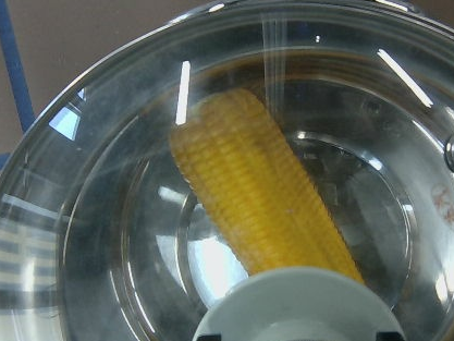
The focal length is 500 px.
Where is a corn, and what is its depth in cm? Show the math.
Pixel: (232, 153)
Edges: (219, 229), (307, 175)
Size in pixels = √((307 − 219)² + (229 − 175)²) = 103 px
Real size ≈ 4.9 cm
Distance = focal length × real size / size in pixels = 500 × 4.9 / 103 = 23.8 cm
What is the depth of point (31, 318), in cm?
20.4
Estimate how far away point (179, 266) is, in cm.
28.3
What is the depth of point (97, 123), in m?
0.19
